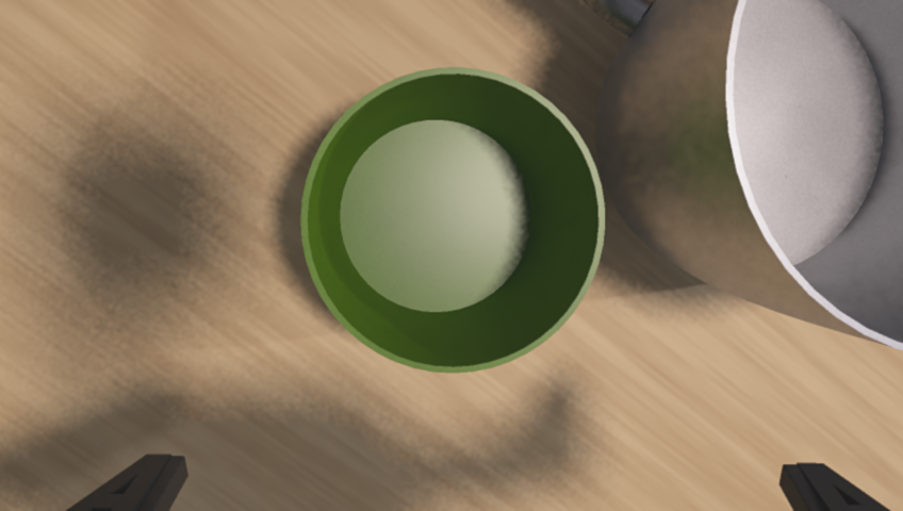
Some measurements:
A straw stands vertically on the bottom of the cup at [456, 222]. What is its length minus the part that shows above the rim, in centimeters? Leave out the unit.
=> 4.6
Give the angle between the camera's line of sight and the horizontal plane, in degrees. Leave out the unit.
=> 82
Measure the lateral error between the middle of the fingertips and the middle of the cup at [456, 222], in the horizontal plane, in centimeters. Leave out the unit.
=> 4.0
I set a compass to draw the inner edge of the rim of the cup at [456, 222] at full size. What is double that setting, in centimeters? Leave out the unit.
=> 6.2
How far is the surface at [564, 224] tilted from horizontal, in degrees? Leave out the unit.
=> 84
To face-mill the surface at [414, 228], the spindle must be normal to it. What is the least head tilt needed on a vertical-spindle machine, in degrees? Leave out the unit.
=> 0
